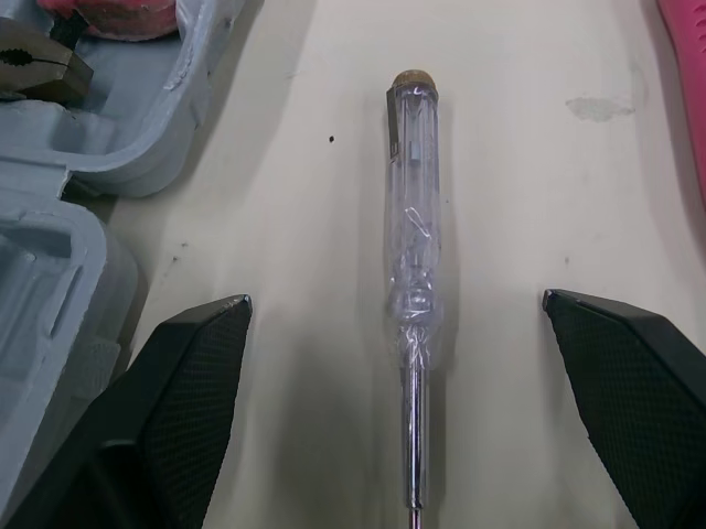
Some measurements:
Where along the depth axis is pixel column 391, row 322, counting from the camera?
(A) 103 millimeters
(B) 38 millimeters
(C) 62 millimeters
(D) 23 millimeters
(A) 103 millimeters
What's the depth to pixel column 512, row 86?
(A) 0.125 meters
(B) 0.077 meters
(A) 0.125 meters
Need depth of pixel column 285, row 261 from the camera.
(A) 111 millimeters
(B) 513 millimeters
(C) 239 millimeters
(A) 111 millimeters
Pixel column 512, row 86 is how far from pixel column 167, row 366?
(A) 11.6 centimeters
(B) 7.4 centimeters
(A) 11.6 centimeters
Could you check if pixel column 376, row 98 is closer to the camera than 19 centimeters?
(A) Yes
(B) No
(A) Yes
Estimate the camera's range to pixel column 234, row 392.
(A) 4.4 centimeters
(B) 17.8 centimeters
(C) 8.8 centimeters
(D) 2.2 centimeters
(C) 8.8 centimeters
